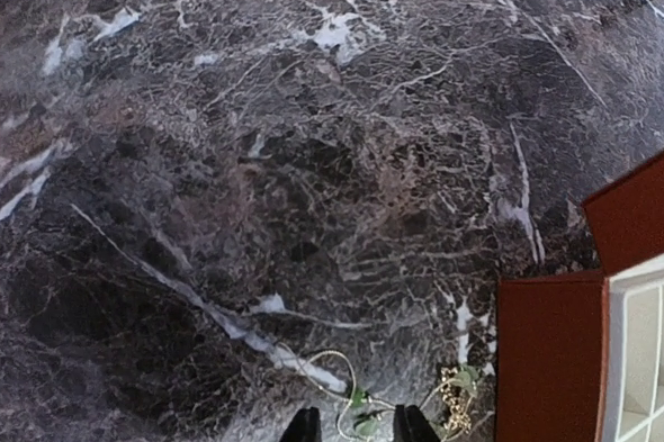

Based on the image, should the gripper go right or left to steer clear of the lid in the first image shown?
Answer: Left.
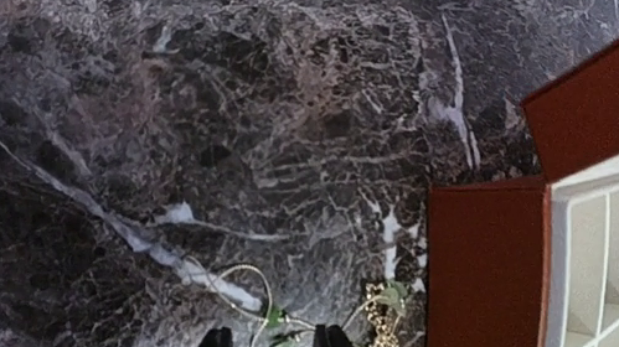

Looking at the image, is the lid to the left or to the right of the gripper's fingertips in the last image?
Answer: Right.
